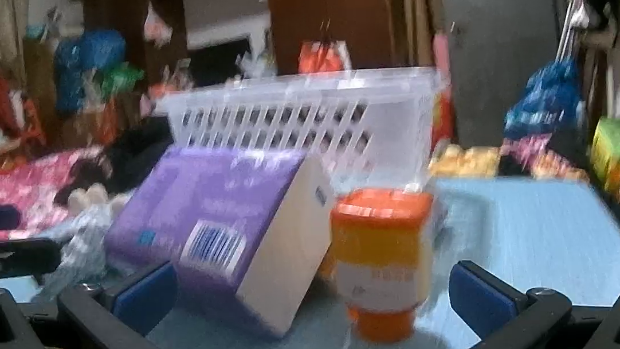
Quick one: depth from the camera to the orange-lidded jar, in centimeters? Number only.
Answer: 19.4
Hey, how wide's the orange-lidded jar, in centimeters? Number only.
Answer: 4.8
